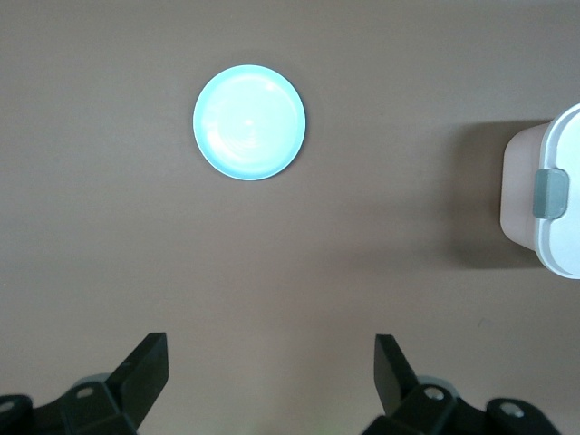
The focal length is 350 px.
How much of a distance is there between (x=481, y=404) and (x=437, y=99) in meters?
0.58

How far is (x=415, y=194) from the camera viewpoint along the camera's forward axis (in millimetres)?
610

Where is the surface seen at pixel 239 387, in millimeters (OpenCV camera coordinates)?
(-102, 318, 669)

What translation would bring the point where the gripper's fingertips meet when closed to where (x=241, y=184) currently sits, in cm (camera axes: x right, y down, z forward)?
(-7.9, -12.6, 44.6)

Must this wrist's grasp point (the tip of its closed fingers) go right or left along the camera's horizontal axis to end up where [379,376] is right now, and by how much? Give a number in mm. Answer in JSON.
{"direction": "right", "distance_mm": 45}

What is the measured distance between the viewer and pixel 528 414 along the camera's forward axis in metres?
0.09

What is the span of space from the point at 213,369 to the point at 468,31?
0.74m

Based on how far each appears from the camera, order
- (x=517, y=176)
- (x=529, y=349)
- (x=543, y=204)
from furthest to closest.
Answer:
(x=529, y=349) > (x=517, y=176) > (x=543, y=204)

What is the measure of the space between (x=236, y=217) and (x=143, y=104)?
24.6 cm

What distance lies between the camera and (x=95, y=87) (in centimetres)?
58.8

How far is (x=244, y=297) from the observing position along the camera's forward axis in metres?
0.64

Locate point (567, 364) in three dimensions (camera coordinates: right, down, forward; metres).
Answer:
(0.517, 0.270, 0.656)

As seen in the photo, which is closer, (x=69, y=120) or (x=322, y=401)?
(x=69, y=120)

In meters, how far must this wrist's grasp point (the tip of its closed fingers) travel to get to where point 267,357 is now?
0.53

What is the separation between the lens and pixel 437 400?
0.331 feet

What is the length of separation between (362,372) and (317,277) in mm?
205

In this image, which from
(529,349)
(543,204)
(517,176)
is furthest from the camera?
(529,349)

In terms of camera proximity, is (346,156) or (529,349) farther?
(529,349)

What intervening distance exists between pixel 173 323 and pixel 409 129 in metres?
0.55

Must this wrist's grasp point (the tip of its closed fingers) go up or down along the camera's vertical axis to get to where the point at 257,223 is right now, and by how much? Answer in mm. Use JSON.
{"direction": "up", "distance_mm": 59}

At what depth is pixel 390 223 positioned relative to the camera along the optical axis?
2.028 feet

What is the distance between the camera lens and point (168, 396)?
0.67m

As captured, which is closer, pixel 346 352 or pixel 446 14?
pixel 446 14

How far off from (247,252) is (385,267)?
248 mm

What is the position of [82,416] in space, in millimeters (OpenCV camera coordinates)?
(-59, 54, 97)

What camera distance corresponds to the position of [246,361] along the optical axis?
661 millimetres

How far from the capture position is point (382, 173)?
1.986 ft
